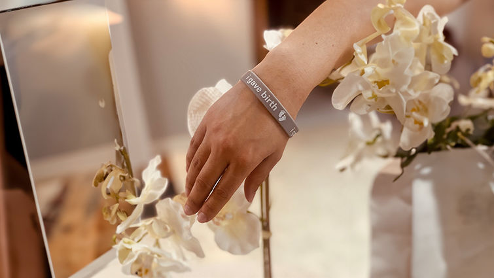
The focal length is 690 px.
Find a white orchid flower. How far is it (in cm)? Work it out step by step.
Pixel: (379, 80)
Edge pixels: (351, 109), (412, 46)
Size in pixels = √((412 − 351)² + (109 − 46)²) = 88 px
Actual size ≈ 8.0 cm
Distance from the camera = focal length × actual size / size in pixels = 690 × 8.0 / 88 = 62.7 cm
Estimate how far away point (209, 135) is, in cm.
59.6
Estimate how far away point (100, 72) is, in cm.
68.8
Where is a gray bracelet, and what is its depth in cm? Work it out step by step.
Pixel: (270, 103)
Edge pixels: (245, 72), (296, 133)
Size in pixels = √((296 − 245)² + (133 − 72)²) = 80 px
Actual size ≈ 6.8 cm
Distance from the camera = focal length × actual size / size in pixels = 690 × 6.8 / 80 = 58.6 cm
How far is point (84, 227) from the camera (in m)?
0.705
